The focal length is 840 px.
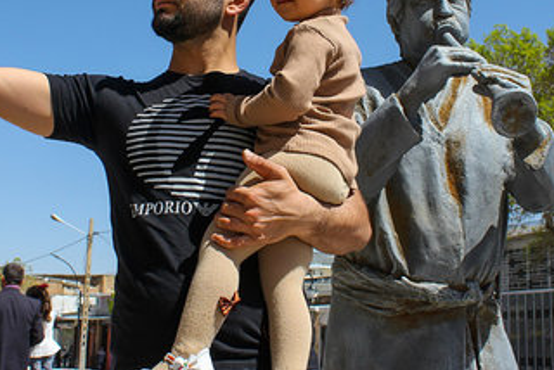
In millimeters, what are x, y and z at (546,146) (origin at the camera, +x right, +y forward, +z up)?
(842, 2655, 124)

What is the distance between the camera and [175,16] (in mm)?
2236

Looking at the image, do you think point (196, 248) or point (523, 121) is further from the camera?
point (523, 121)

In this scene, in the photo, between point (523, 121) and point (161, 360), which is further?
point (523, 121)

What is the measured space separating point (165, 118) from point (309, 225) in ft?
1.60

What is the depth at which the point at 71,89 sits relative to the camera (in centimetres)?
226

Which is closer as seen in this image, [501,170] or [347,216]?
[347,216]

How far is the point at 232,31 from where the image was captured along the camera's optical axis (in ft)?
7.80

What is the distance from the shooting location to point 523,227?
2506cm

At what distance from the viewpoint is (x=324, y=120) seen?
2113mm

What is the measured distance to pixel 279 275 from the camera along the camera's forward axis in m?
2.02

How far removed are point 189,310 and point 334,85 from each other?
693 mm

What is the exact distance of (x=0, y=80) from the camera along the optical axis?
2.10 metres

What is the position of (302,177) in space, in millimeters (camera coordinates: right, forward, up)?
(59, 1989, 19)

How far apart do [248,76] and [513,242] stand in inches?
1290

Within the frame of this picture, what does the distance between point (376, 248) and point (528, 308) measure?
3202 centimetres

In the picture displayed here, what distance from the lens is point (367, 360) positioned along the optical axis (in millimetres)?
2633

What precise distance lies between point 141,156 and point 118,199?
0.44 feet

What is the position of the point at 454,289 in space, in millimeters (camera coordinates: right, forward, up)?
(534, 2581, -313)

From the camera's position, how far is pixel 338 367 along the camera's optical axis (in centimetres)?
274

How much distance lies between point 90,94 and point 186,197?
17.7 inches
